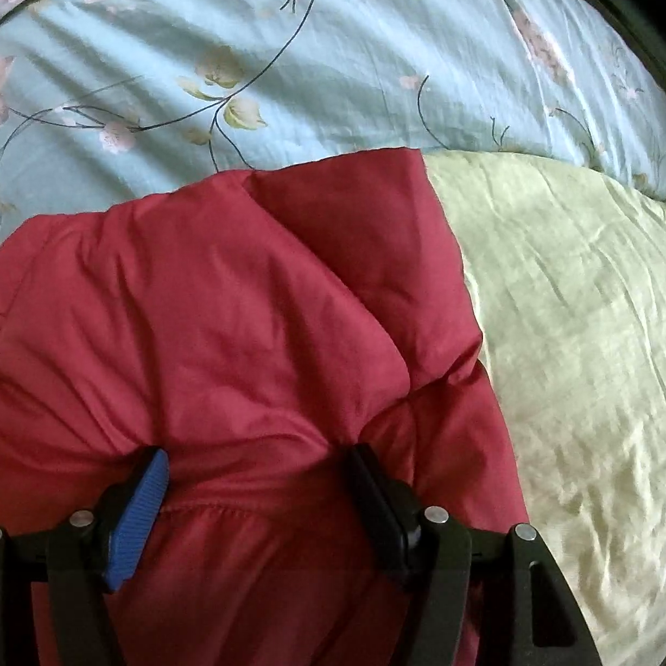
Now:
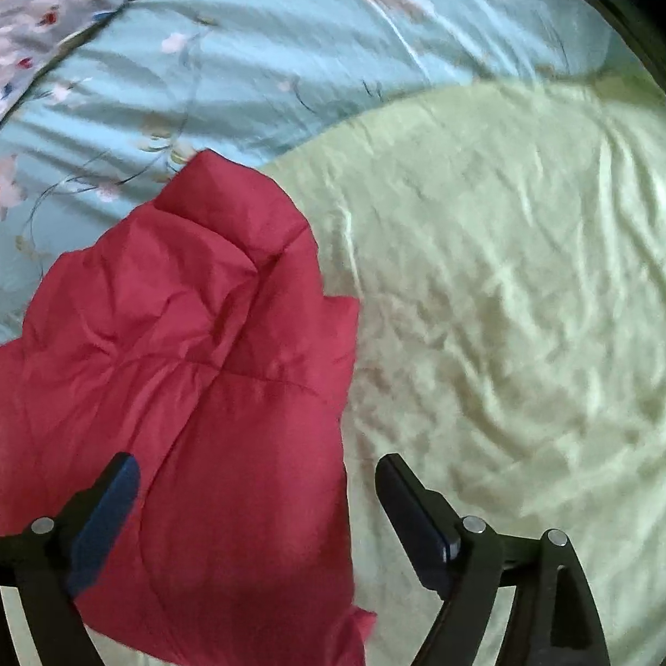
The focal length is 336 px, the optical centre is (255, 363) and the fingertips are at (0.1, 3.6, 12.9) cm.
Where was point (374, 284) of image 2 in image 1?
[512, 406]
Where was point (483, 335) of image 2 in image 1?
[614, 505]
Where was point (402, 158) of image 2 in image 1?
[530, 232]
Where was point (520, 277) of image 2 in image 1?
[646, 438]
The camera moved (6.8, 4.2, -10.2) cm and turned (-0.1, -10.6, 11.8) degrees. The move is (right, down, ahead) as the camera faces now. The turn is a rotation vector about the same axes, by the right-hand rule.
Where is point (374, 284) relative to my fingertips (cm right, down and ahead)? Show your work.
Same point in image 1: (512, 406)
Lens distortion: too large to triangulate
Depth by eye ≈ 19.9 cm
Right of the camera ≈ 7.5 cm
Down from the camera ≈ -5.0 cm
Offset = (right, down, depth) - fingertips = (7.5, -5.0, 19.9) - (0.1, 3.6, 12.9) = (7.4, -8.6, 7.0) cm
Between the fingers? no
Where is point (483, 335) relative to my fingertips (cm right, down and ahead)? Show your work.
Same point in image 1: (614, 505)
Lens distortion: too large to triangulate
Depth by eye ≈ 14.1 cm
Right of the camera ≈ 11.6 cm
Down from the camera ≈ -1.4 cm
Offset = (right, down, depth) - fingertips = (11.6, -1.4, 14.1) - (0.1, 3.6, 12.9) = (11.5, -5.0, 1.2) cm
Between the fingers? no
